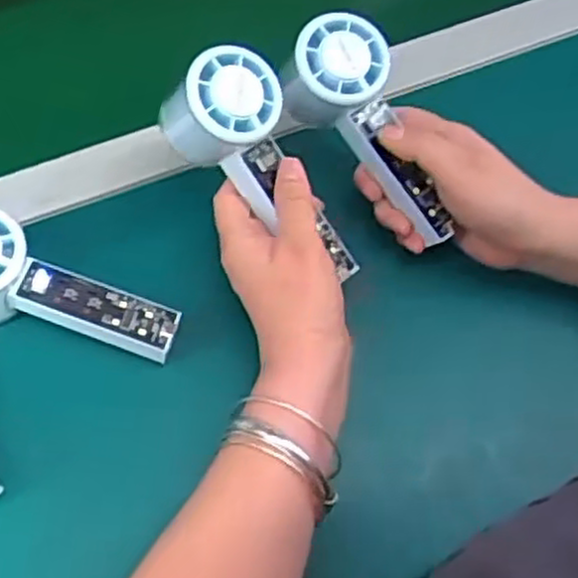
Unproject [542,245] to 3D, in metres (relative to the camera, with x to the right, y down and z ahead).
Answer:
(0.149, -0.027, 0.470)

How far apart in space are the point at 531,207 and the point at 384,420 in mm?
161

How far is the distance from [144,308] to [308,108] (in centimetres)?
17.3

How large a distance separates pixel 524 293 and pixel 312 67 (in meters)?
0.204

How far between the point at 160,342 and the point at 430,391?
18.1 cm

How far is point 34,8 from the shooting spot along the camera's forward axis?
65.1cm

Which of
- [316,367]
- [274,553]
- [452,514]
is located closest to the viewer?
[274,553]

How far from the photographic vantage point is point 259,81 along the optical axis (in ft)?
1.420

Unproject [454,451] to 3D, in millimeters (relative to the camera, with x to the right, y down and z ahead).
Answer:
(101, 99, 503)

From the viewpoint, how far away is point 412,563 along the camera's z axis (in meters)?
0.461

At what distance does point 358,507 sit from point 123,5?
1.624 feet

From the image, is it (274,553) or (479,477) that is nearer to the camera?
(274,553)

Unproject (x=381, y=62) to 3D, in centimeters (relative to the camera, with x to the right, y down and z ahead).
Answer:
(5.7, -14.0, 46.4)

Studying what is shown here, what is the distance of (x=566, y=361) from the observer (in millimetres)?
514

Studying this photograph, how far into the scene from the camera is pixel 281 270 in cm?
41.6

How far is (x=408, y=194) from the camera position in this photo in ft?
1.563

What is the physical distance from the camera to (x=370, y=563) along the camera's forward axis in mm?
461

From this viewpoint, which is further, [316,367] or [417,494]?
[417,494]

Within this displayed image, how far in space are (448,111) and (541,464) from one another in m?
0.301

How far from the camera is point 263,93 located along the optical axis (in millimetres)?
432

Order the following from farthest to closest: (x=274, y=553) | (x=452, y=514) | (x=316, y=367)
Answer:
(x=452, y=514) > (x=316, y=367) > (x=274, y=553)

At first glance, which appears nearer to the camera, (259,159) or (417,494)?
(259,159)

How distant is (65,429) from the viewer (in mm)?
444
